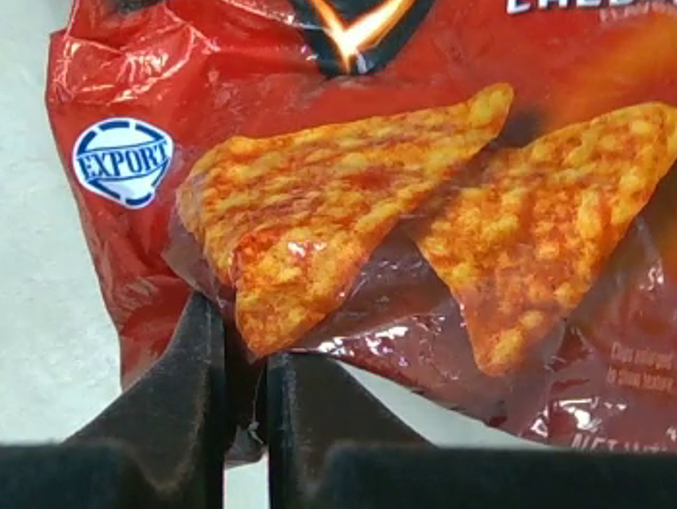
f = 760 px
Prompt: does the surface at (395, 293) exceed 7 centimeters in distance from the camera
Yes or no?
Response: Yes

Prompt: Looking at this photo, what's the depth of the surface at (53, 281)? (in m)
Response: Around 0.262 meters

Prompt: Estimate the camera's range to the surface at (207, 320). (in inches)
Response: Around 4.9 inches

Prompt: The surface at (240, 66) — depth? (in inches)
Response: Around 6.5 inches

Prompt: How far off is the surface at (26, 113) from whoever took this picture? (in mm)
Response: Around 255 millimeters

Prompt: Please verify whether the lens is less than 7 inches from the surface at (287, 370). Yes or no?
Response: Yes

